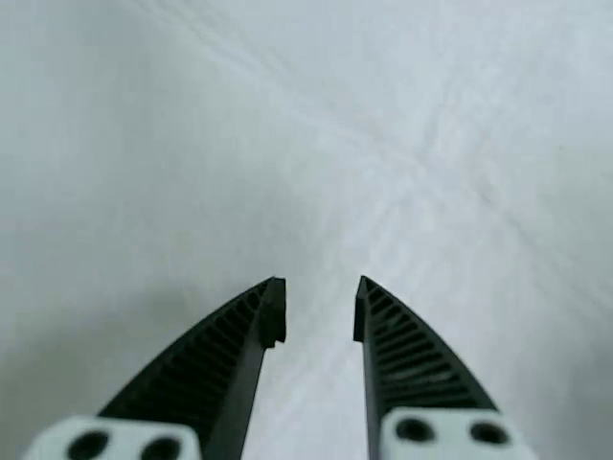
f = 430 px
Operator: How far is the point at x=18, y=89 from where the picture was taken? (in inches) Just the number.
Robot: 6.6
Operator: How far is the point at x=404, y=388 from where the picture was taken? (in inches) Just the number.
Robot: 3.4
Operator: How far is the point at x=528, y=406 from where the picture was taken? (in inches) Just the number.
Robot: 6.0
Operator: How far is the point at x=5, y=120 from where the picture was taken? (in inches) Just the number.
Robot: 6.5
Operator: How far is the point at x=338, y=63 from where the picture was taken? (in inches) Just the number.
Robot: 7.1
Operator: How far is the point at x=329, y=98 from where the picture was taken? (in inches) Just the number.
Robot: 6.9
